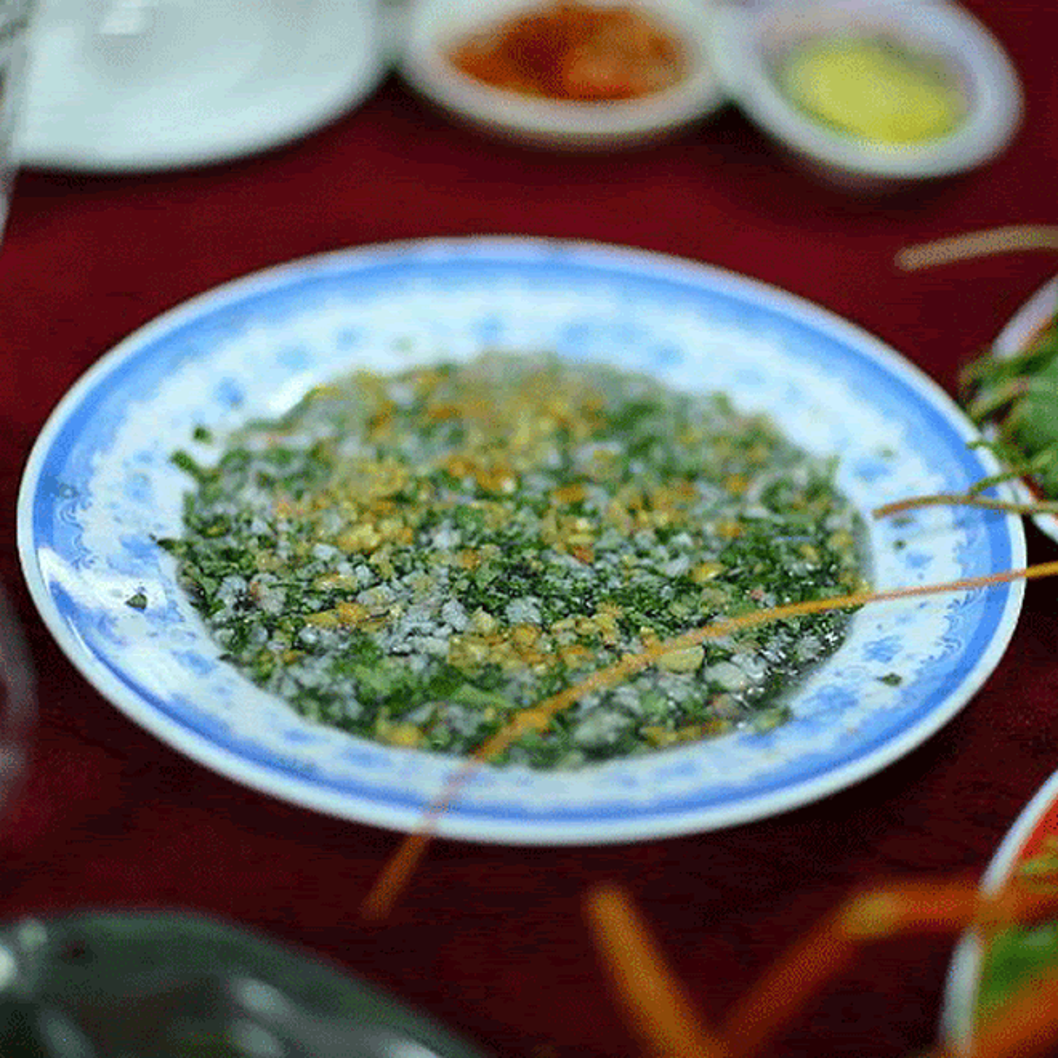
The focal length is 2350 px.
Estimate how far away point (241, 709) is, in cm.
49.4
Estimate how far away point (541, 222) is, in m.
0.702
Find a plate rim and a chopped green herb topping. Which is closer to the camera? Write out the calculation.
Plate rim: at (449, 821), depth ≈ 47.1 cm
Chopped green herb topping: at (513, 558), depth ≈ 54.9 cm
Compare the depths: 47.1 < 54.9
Closer: plate rim
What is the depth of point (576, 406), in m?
0.611
